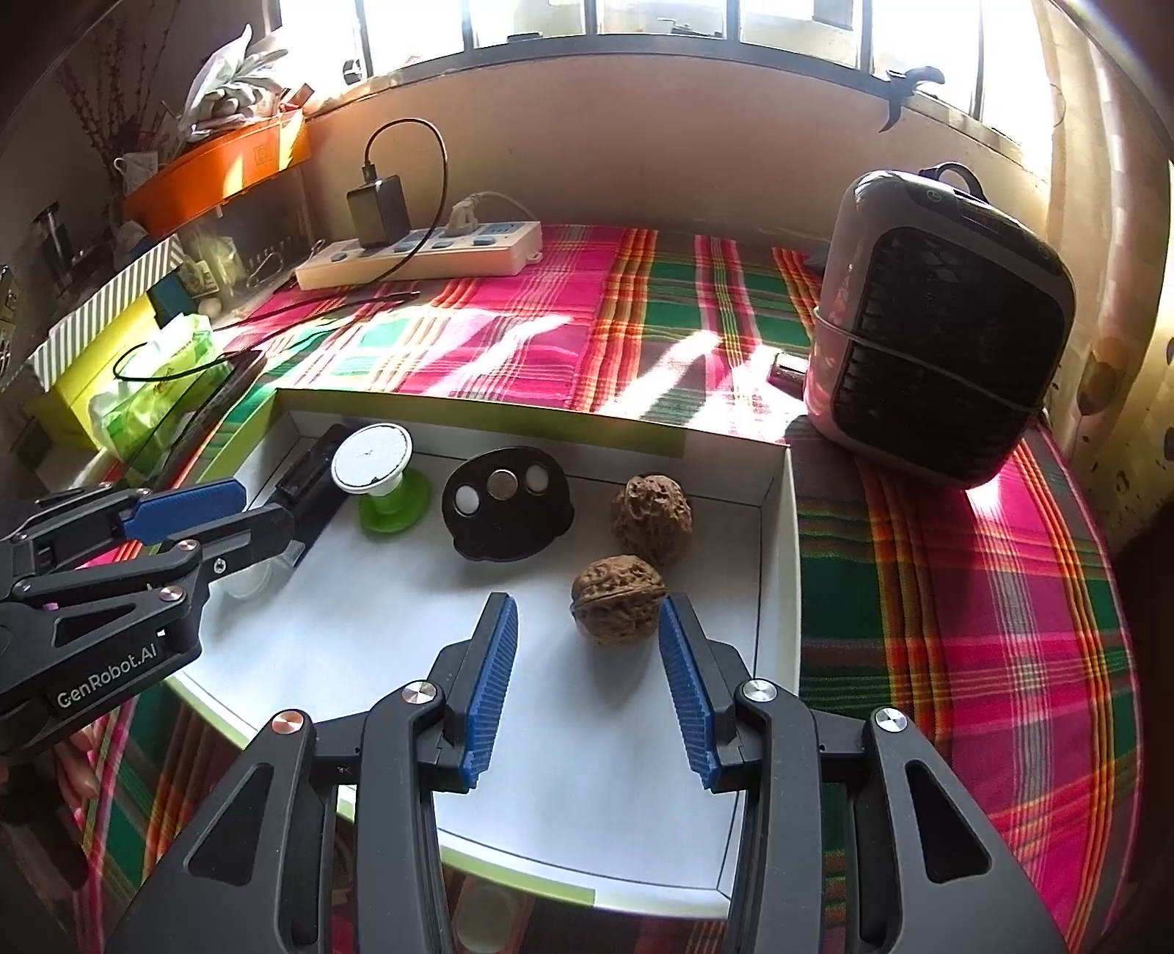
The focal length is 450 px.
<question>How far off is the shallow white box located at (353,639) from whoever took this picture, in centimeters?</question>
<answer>Approximately 14.3 cm</answer>
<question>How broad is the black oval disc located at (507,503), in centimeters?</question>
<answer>Approximately 4.7 cm</answer>
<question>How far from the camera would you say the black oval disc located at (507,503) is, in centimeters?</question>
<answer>Approximately 15.5 cm</answer>
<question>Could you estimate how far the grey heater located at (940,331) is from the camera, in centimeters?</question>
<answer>Approximately 12.3 cm</answer>
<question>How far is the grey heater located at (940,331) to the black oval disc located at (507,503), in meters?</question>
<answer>Approximately 0.177 m</answer>
